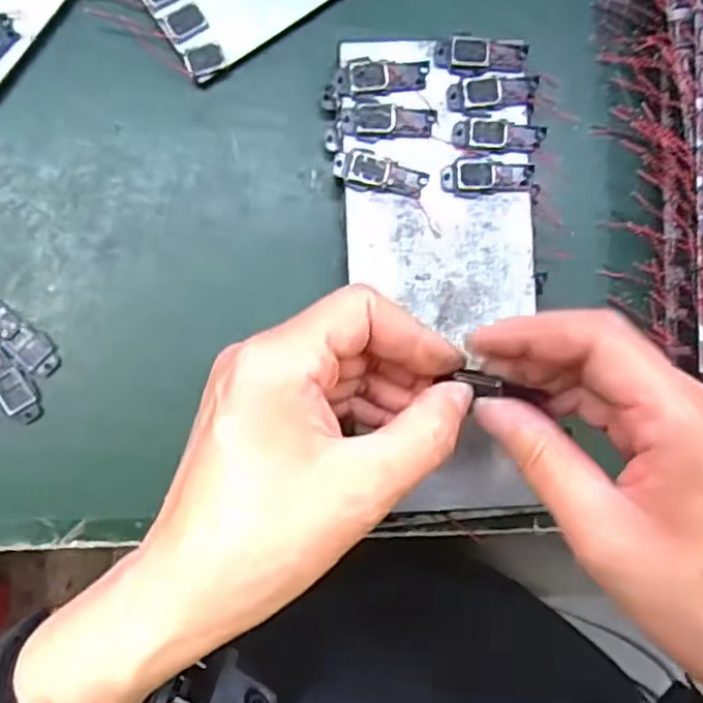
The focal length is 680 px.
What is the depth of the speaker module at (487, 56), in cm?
29.2
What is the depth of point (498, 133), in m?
0.29
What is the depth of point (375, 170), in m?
0.29
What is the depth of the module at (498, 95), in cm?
29.2
